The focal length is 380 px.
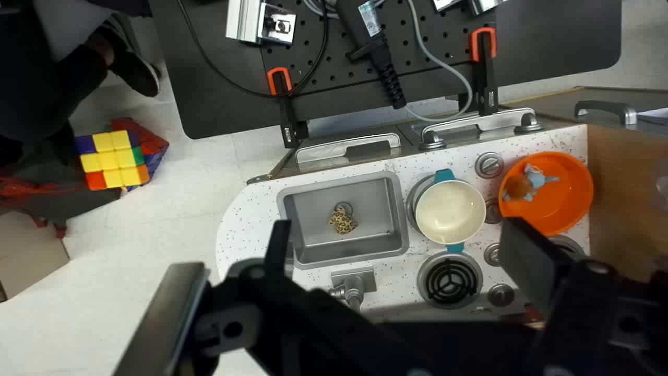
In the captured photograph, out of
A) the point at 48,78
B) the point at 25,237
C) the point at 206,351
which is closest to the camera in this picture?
the point at 206,351

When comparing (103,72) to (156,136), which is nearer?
(103,72)

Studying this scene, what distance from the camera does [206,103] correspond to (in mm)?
573

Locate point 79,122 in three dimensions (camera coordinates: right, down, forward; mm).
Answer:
(-966, -249, 1459)

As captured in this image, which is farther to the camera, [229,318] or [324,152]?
[324,152]

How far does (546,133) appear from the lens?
0.70 metres

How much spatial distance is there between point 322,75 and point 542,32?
0.30m

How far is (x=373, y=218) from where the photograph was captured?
0.88 m

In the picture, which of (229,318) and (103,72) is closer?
(229,318)

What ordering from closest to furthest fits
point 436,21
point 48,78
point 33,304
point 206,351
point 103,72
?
point 206,351
point 436,21
point 48,78
point 103,72
point 33,304

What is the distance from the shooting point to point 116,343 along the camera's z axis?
177.1 centimetres

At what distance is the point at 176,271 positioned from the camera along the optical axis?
11.0 centimetres

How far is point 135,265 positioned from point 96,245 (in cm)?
18.2

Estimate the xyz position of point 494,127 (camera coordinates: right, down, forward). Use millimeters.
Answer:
(345, -130, 819)

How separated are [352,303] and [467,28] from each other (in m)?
0.54

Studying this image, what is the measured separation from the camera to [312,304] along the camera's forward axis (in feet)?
0.30

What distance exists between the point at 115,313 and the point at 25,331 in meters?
0.47

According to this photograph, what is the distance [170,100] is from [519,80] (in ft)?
4.05

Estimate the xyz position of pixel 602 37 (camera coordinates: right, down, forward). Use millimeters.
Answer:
(356, -199, 507)

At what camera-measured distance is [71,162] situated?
4.197 feet

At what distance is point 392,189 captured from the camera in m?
0.82

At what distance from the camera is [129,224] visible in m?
1.59

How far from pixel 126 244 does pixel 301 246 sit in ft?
3.56
